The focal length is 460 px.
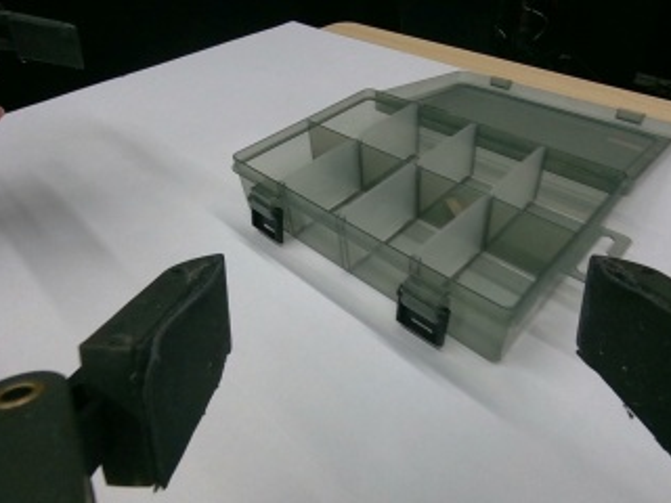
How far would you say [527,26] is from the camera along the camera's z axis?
1.706 metres

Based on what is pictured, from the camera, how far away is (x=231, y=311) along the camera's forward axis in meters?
0.248

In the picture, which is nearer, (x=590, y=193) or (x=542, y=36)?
(x=590, y=193)

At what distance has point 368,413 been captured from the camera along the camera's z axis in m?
0.197

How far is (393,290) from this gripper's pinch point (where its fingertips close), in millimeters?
124

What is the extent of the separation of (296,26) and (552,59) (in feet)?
5.142

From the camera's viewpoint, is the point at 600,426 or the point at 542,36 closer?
the point at 600,426

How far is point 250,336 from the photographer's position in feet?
0.771

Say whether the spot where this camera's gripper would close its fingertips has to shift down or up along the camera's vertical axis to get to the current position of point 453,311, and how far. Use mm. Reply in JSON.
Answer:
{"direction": "down", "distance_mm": 21}

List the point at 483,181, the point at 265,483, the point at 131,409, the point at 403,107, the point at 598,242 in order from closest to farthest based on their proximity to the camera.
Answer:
the point at 131,409 < the point at 265,483 < the point at 598,242 < the point at 483,181 < the point at 403,107

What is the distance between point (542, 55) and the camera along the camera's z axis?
69.67 inches

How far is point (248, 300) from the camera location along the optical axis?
25.3cm

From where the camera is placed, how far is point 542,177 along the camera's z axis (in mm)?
278

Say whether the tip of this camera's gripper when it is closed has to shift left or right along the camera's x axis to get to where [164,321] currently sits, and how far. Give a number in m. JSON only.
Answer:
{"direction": "left", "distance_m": 0.041}

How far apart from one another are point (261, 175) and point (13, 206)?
204 millimetres

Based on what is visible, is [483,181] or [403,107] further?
[403,107]

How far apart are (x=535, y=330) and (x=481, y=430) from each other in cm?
6.3

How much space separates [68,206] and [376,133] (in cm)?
22.6

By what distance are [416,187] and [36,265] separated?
238 mm

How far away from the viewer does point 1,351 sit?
0.800 feet

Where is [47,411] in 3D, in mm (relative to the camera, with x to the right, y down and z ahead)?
(-34, 19, 55)

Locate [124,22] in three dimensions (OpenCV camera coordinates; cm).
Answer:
(-34.4, -37.7, 76.4)

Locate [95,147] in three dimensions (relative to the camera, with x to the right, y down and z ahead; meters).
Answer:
(-0.203, -0.088, 0.399)

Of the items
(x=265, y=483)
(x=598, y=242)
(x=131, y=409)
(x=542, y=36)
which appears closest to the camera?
(x=131, y=409)

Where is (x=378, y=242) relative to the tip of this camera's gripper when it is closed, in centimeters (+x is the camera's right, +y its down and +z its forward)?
(0.5, -1.1, 10.4)

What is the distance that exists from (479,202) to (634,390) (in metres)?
0.163

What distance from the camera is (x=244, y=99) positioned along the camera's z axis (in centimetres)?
44.7
